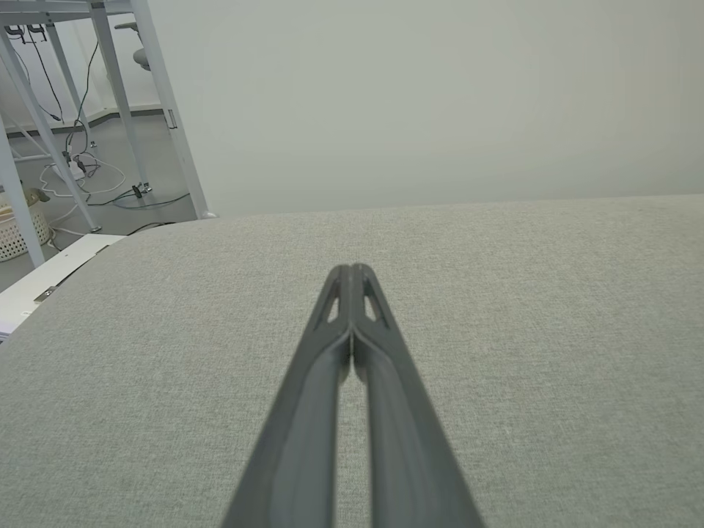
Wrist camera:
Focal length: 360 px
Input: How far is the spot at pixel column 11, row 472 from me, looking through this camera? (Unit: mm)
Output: Roughly 211 millimeters
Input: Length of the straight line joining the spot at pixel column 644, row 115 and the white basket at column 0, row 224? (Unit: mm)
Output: Roughly 1692 millimeters
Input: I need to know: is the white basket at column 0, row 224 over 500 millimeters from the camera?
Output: Yes
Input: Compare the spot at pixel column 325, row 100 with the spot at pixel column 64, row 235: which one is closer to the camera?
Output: The spot at pixel column 325, row 100
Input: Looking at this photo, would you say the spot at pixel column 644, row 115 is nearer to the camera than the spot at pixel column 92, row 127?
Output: Yes
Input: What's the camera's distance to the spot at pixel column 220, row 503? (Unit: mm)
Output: Roughly 200 millimeters
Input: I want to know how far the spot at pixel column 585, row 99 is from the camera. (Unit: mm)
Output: Roughly 595 millimeters
